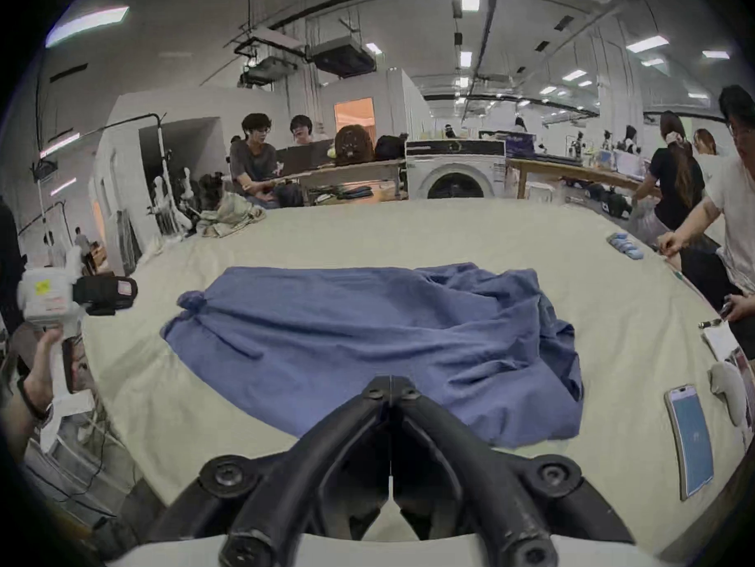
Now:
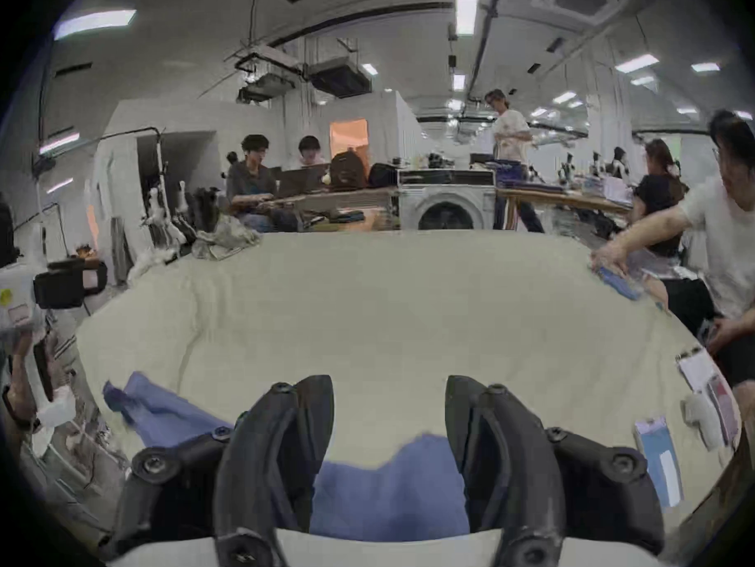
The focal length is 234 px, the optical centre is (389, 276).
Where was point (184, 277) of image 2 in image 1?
[188, 255]
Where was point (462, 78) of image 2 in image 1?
[469, 55]
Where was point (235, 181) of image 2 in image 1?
[238, 161]
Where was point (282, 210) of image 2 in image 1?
[286, 186]
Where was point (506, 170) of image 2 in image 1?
[516, 142]
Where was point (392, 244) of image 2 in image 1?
[400, 213]
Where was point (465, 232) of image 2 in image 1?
[476, 200]
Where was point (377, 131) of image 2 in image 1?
[383, 110]
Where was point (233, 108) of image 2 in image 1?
[235, 93]
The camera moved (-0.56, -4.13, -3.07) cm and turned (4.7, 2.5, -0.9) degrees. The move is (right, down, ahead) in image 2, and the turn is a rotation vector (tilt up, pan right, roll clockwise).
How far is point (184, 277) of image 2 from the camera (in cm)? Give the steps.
In image 1: (188, 255)
Lens distortion: too large to triangulate
Estimated depth ≈ 68.2 cm
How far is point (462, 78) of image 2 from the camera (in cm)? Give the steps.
In image 1: (469, 55)
Lens distortion: too large to triangulate
Estimated depth ≈ 475.9 cm
